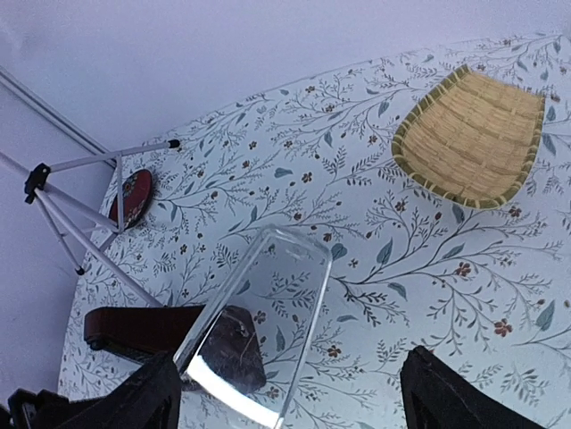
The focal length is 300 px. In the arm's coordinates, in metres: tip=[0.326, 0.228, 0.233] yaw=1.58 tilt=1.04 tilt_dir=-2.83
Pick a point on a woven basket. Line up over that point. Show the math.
Woven basket: at (467, 142)
Going straight down, the gripper lands at: (393, 363)
Gap right in the picture ≈ 0.138 m
Gap up in the picture ≈ 0.233 m
Picture right, in the arm's axes = (cos(yaw), sin(yaw)) = (cos(1.58), sin(1.58)) = (-0.009, 1.000)
Picture up, in the arm's axes = (-sin(yaw), cos(yaw)) = (-1.000, -0.009)
Move = gap right × picture right + gap up × picture up = 0.138 × (-0.009, 1.000) + 0.233 × (-1.000, -0.009) = (-0.234, 0.136) m
Target = tip + move = (0.326, 0.228) + (-0.234, 0.136) = (0.092, 0.364) m
Length of the move = √((-0.234)² + 0.136²) = 0.271 m
Lined up already (within 0.02 m)? 0.271 ≥ 0.02, so no
